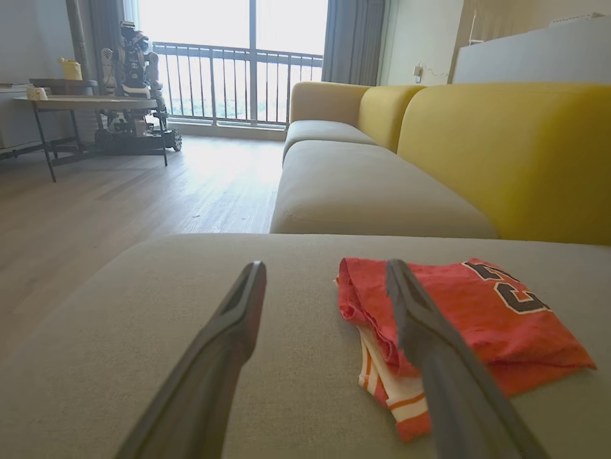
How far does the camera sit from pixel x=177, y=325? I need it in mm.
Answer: 321 millimetres
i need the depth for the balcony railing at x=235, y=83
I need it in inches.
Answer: 152 inches
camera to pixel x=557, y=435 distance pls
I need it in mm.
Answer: 219 millimetres
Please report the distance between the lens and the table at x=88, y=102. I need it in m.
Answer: 2.05 metres
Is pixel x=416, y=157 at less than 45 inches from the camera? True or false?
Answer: False
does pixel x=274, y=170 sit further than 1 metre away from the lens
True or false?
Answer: True
